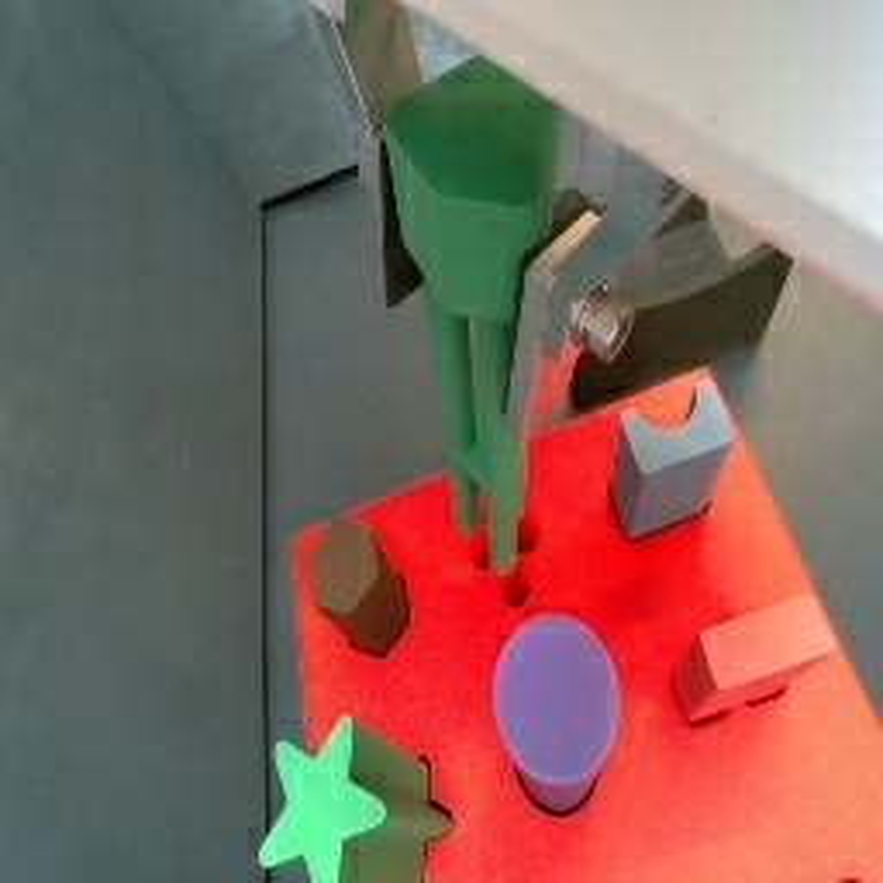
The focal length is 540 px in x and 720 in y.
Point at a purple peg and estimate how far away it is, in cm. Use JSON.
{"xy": [557, 688], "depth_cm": 14.1}
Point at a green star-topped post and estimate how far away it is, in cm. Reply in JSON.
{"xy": [356, 812], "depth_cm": 13.9}
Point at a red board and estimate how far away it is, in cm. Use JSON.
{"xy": [788, 788], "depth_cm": 20.5}
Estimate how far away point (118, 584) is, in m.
0.280
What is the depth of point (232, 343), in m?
0.387
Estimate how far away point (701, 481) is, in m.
0.225
